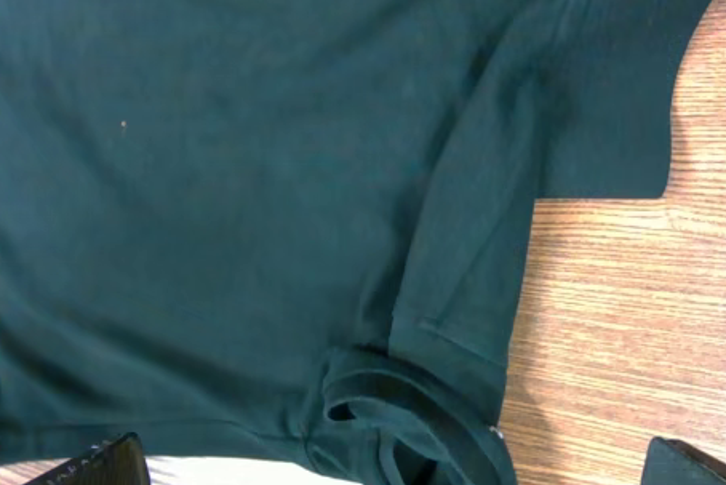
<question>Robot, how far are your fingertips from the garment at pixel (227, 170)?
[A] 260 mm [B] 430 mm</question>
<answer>A</answer>
